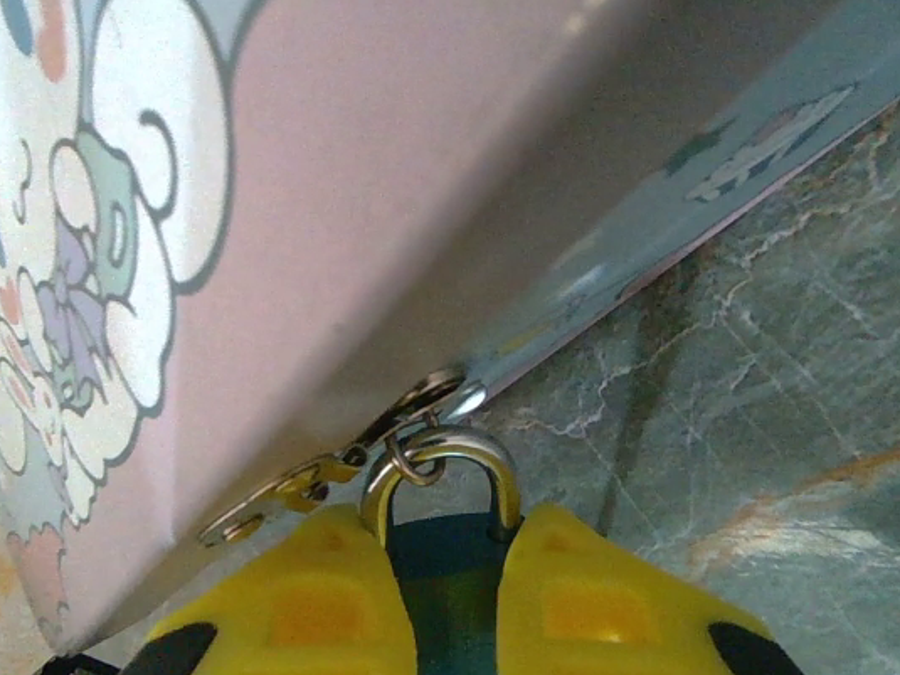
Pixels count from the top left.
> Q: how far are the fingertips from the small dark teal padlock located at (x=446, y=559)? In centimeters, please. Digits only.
1.5
